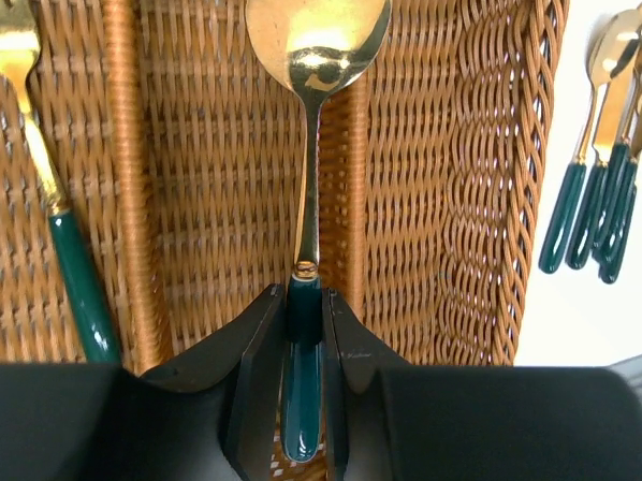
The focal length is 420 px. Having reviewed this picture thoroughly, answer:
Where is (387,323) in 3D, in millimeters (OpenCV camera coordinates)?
(41, 52, 263)

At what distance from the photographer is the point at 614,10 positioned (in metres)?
0.287

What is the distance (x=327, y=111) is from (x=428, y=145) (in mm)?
79

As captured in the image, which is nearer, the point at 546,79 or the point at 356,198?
the point at 356,198

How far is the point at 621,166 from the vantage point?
0.326 metres

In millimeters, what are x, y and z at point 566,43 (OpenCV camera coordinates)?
(161, -129, 278)

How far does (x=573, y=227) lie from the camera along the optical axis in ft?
1.059

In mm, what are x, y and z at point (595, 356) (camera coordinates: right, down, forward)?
(253, 107, 385)

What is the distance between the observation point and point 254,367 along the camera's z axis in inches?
3.48

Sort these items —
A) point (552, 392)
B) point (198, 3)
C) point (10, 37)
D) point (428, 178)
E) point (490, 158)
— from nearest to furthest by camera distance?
point (552, 392) → point (10, 37) → point (198, 3) → point (490, 158) → point (428, 178)

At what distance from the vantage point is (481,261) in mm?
241

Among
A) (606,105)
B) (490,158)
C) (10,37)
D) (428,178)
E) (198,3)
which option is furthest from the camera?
(606,105)

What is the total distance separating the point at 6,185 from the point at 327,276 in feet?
0.469

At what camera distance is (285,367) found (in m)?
0.133

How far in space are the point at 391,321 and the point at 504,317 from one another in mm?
66

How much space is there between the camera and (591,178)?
0.320 meters

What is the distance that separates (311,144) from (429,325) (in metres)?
0.187

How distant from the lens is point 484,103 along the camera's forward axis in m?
0.226

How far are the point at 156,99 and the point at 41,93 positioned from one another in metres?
0.043

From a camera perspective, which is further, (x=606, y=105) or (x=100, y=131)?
(x=606, y=105)

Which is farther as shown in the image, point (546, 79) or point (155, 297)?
point (546, 79)

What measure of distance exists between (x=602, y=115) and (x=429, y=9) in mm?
173

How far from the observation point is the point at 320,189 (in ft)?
0.684
